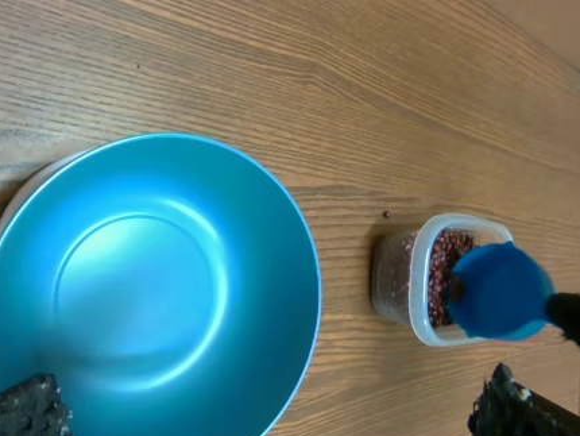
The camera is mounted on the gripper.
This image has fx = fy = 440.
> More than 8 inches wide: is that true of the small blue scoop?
nope
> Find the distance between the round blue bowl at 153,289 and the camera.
10.4 inches
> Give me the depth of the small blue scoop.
14.8 inches
